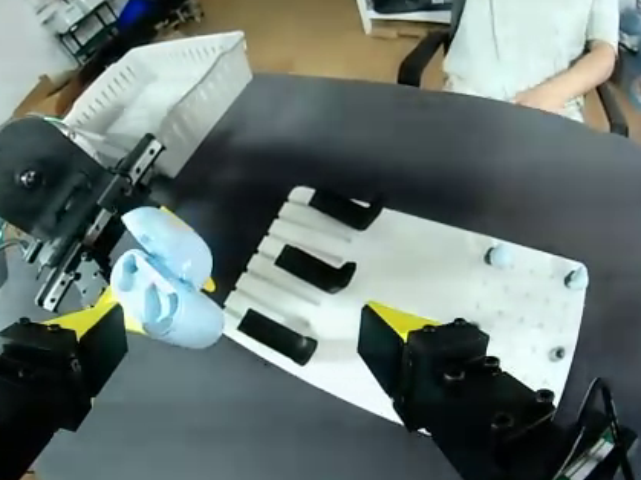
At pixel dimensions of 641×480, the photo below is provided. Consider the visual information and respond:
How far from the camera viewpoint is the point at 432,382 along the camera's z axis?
0.233 ft

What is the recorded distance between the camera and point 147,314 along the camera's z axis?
0.103m

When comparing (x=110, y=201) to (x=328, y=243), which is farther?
(x=328, y=243)

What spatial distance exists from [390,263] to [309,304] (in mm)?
73

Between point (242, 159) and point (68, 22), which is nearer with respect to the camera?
point (242, 159)

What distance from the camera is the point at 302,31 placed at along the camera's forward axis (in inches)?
74.89

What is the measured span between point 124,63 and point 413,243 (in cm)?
63.6

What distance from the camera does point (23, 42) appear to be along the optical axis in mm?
1994

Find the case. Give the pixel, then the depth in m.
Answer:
(165,277), 0.106 m

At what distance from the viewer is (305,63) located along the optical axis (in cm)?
170.3

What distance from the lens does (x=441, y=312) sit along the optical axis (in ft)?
0.762

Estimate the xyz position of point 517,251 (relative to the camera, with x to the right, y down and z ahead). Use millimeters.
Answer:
(166, 15, 235)

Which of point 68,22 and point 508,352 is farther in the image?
point 68,22

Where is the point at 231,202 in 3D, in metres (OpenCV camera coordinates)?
(-0.097, -0.041, 0.343)

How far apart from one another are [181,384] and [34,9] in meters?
4.483

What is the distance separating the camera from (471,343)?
0.077 m

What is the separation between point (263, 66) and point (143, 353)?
6.348ft

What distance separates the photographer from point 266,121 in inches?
15.49
